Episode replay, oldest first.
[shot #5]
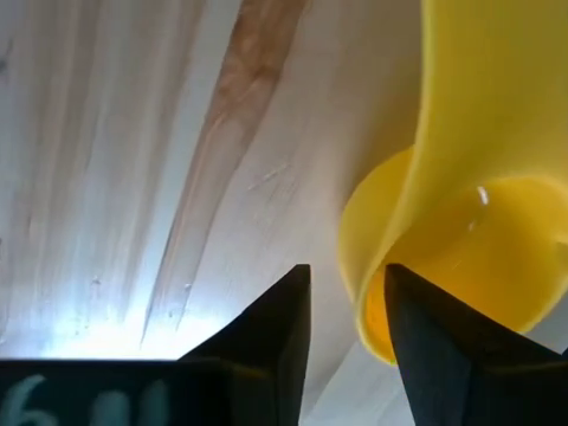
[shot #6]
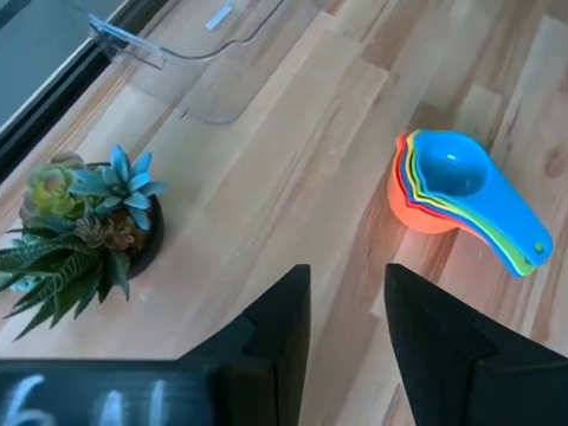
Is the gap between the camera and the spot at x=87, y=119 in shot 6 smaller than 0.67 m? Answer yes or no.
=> Yes
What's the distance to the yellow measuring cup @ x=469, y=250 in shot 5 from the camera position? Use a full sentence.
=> The image puts the yellow measuring cup @ x=469, y=250 in shot 5 at a depth of 0.135 m.
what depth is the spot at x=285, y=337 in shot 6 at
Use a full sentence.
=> From where the picture was taken, the spot at x=285, y=337 in shot 6 is about 0.065 m away.
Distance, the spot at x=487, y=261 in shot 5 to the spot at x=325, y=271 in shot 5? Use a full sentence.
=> The straight-line distance between the spot at x=487, y=261 in shot 5 and the spot at x=325, y=271 in shot 5 is 0.059 m.
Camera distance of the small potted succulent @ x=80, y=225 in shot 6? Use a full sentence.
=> From the lens, the small potted succulent @ x=80, y=225 in shot 6 is about 0.254 m away.
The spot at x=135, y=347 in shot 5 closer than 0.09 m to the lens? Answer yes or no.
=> No
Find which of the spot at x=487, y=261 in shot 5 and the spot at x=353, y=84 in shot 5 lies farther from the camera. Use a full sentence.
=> Comparing the spot at x=487, y=261 in shot 5 with the spot at x=353, y=84 in shot 5, the object at greater depth is the spot at x=487, y=261 in shot 5.
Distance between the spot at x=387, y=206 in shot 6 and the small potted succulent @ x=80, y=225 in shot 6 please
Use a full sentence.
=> A string stretched from the spot at x=387, y=206 in shot 6 to the small potted succulent @ x=80, y=225 in shot 6 would measure 0.253 m.
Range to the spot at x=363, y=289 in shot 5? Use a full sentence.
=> As far as I can tell, the spot at x=363, y=289 in shot 5 is 0.118 m from the camera.
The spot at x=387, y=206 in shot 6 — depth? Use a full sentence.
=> The distance from the camera to the spot at x=387, y=206 in shot 6 comes out to 0.362 m.
